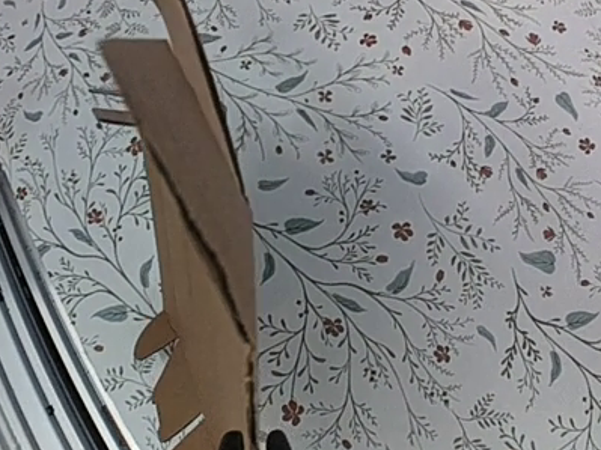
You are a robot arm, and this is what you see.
Question: Range to point (323, 89)? Roughly is fine.
Answer: 47 cm.

Question: Can you tell how far point (436, 366) is from the camera? Roughly is fine.
Answer: 38 cm.

Question: i need the depth for point (50, 280)
Roughly is fine.
Answer: 43 cm.

Question: Point (389, 234) — depth? Roughly is fine.
Answer: 42 cm.

Question: Please report the distance between the lens and point (387, 387). Roughly is fine.
Answer: 38 cm.

Question: How much distance separates the camera from point (113, 380)? Roughly is fine.
Answer: 39 cm.

Question: how far away is point (327, 206) from the camera in this shot
Roughly is fine.
Answer: 43 cm.

Question: If you measured straight from point (323, 89) to point (436, 366) with a ruler, what would you get? Roughly is fine.
Answer: 27 cm.

